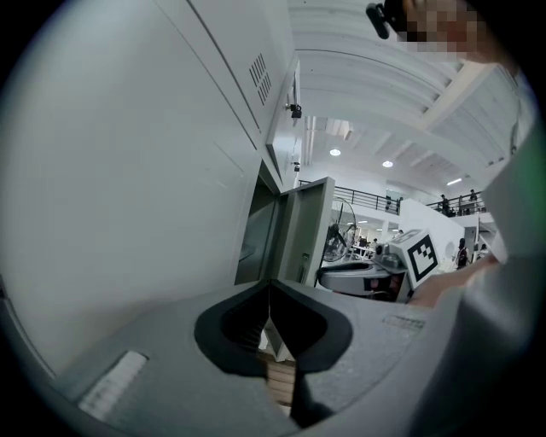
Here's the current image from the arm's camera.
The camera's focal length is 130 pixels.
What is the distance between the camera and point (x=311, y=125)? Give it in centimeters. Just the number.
406.5

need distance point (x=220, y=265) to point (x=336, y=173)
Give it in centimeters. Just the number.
638.2

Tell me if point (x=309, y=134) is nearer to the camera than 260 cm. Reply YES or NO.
NO.

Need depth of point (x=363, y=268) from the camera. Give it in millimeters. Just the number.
180

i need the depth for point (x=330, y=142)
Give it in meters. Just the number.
4.542

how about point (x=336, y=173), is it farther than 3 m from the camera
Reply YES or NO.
YES.

